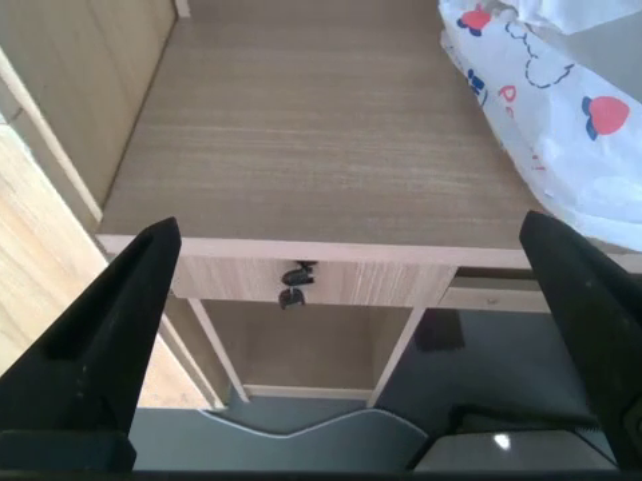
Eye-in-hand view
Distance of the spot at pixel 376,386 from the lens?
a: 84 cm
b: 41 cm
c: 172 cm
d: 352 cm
a
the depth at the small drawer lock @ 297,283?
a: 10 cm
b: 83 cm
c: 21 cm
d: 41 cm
d
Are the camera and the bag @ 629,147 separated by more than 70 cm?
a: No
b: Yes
a
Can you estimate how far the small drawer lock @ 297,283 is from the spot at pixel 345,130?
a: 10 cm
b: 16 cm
b
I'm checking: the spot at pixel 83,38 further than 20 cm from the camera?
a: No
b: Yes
b
